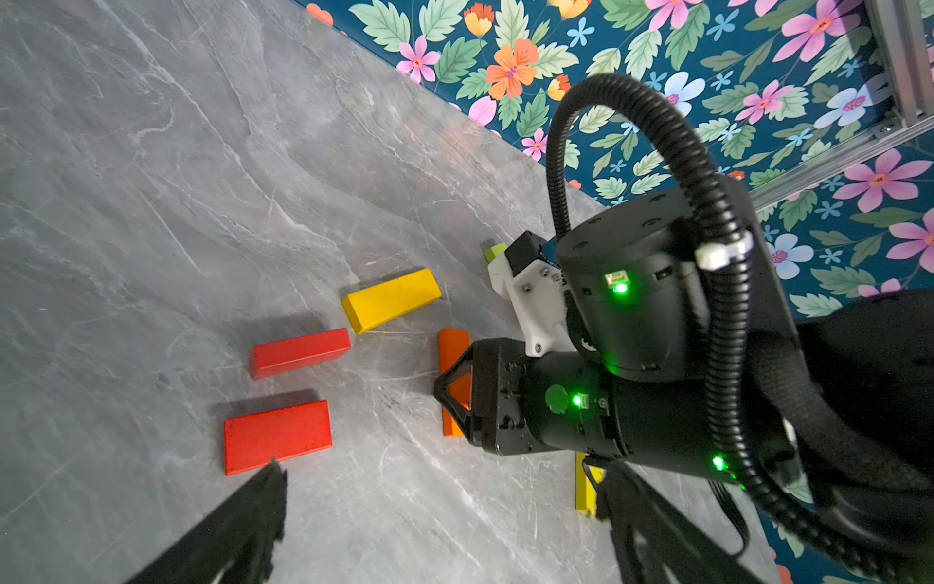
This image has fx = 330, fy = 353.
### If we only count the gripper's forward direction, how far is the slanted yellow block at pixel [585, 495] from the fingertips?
Roughly 5.8 inches.

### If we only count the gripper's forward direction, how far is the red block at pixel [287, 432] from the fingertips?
Roughly 3.4 inches.

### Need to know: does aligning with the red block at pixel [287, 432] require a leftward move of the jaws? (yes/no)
Yes.

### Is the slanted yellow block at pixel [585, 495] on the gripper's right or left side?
Right.

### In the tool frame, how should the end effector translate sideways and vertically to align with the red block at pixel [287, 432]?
Left by 4.1 inches / down by 3.2 inches.

